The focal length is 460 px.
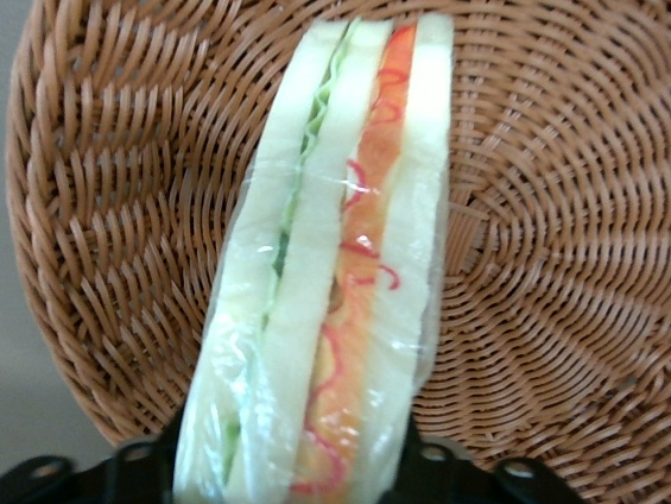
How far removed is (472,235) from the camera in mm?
183

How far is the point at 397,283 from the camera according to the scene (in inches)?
4.56

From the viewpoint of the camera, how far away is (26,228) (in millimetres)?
151

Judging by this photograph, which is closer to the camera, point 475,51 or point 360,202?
point 360,202

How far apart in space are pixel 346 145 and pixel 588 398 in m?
0.162

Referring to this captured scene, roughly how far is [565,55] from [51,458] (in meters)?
0.197

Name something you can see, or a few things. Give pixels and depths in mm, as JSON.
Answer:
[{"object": "sandwich", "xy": [325, 290], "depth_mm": 113}]

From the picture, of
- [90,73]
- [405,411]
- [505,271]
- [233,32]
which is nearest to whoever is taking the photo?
[405,411]

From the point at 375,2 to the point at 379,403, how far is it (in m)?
0.132

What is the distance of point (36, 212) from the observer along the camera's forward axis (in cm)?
14.8

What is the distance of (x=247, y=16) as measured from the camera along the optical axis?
0.540 ft

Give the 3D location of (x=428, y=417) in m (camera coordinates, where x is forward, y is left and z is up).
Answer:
(0.210, -0.043, -0.076)

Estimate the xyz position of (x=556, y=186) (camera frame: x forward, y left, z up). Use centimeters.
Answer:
(17.4, -8.4, 2.5)

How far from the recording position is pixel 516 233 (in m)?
0.182

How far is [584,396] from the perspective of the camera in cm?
20.1

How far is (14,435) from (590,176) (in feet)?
0.986

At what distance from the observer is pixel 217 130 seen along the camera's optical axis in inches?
6.90

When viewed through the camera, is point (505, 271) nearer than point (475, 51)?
No
